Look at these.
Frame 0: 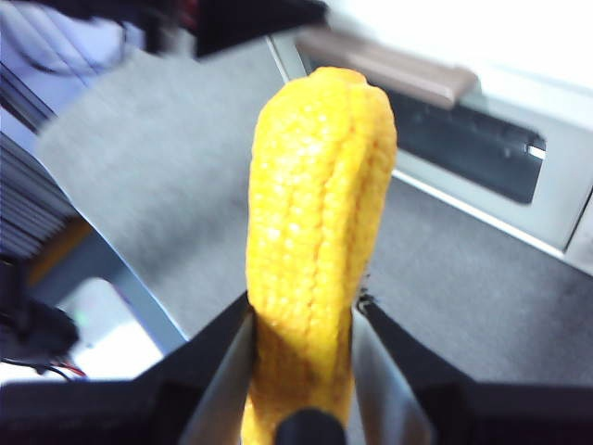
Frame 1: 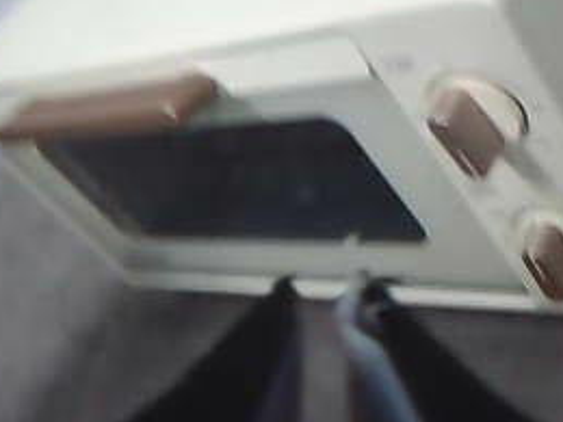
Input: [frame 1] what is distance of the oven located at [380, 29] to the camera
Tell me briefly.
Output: Around 33.3cm.
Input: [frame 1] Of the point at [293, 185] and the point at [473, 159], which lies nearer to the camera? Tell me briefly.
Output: Should be the point at [473, 159].
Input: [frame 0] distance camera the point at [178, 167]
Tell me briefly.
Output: Maybe 57.2cm.
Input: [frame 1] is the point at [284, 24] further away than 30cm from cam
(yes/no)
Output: Yes.
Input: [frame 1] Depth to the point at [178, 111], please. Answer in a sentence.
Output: It's about 39.4cm away.
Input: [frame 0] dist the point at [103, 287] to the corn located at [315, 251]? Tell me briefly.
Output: Roughly 47.4cm in a straight line.
